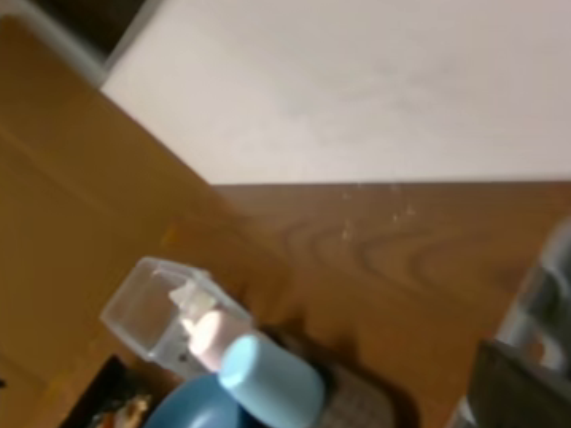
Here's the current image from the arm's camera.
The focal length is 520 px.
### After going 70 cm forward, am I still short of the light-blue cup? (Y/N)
N.

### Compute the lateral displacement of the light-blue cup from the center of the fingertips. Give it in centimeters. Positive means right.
+3.4

